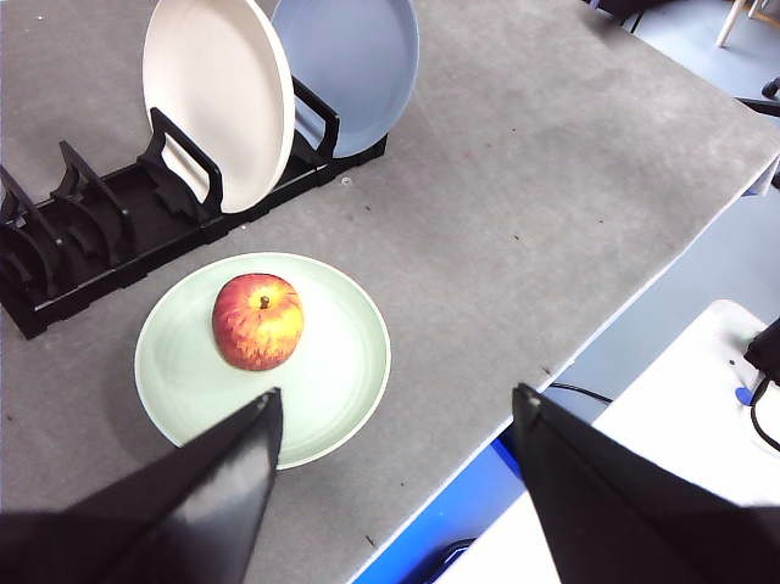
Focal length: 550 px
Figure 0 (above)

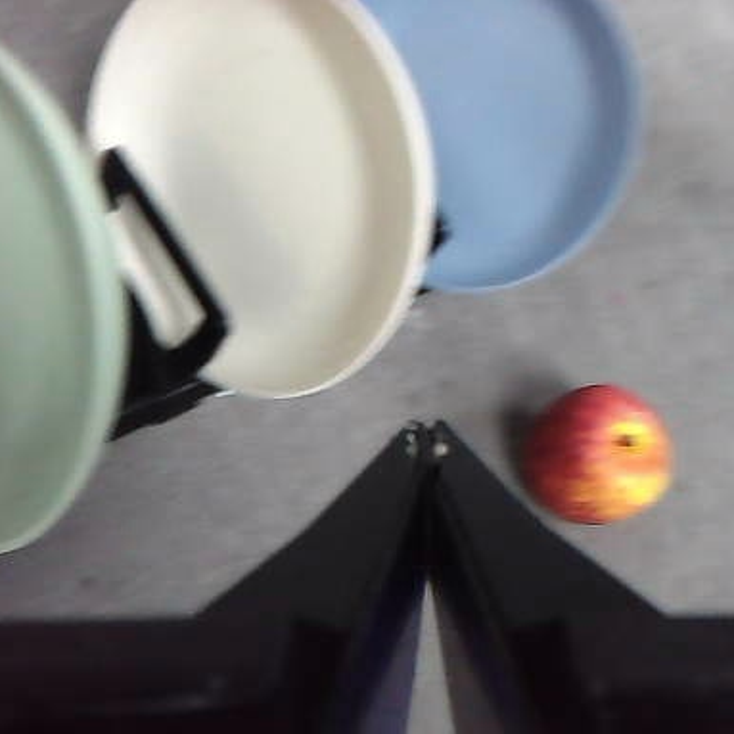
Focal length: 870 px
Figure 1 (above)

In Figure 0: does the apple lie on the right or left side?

Left.

